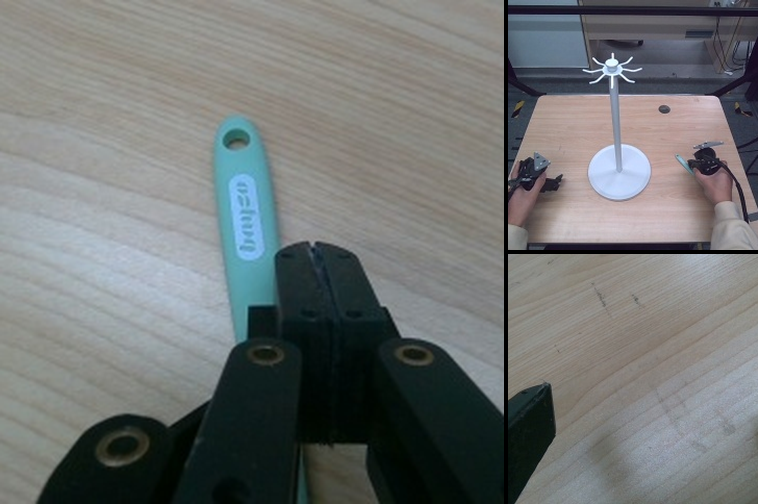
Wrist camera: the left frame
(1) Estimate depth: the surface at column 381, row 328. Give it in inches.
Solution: Around 3.0 in.
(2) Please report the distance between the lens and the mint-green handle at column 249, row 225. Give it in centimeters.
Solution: About 10.8 cm.
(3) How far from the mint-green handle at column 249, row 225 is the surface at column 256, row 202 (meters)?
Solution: Roughly 0.013 m in a straight line.
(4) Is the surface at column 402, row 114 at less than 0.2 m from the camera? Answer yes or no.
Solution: Yes
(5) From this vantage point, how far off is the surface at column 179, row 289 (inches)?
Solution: The surface at column 179, row 289 sits about 4.7 in away.
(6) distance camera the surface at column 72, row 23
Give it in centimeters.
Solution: Somewhere near 15.7 cm.
